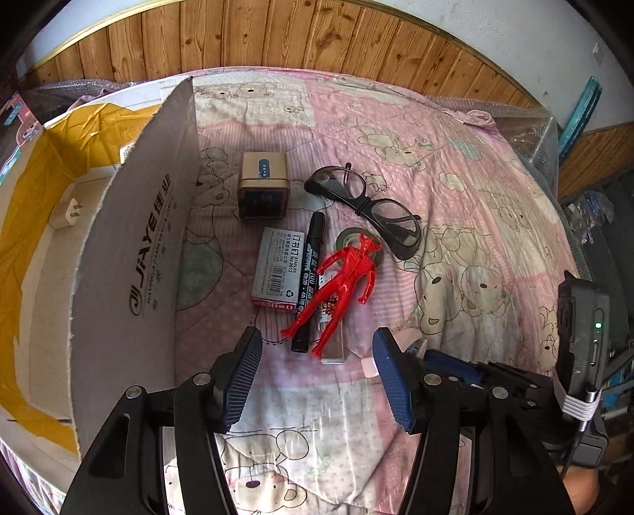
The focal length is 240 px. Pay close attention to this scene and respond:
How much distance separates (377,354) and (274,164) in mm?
186

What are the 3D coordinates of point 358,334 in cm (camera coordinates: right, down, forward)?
(3.6, 5.7, 20.3)

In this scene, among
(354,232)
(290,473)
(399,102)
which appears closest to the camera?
(290,473)

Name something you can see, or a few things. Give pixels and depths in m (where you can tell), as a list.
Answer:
- black marker (311, 273): 0.207 m
- wooden wall panel (317, 44)
- stapler (409, 338): 0.194 m
- open cardboard box (130, 257): 0.105 m
- white plug (65, 211)
- tape roll (347, 240): 0.236 m

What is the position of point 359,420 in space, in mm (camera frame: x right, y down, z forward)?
(35, 124, 169)

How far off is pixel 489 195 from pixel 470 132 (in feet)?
0.952

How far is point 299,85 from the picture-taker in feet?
1.307

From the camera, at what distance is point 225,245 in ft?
0.709

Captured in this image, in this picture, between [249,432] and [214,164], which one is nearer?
[249,432]

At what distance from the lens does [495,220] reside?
0.325m

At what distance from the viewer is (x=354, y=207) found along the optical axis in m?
0.237

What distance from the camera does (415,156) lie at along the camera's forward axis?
0.338m

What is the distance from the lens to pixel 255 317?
19.3cm

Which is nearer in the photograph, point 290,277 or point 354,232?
point 290,277

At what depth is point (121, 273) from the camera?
0.095m

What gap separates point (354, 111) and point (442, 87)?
0.347 metres

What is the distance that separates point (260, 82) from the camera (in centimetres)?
38.1

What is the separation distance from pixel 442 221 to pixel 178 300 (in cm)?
31.7
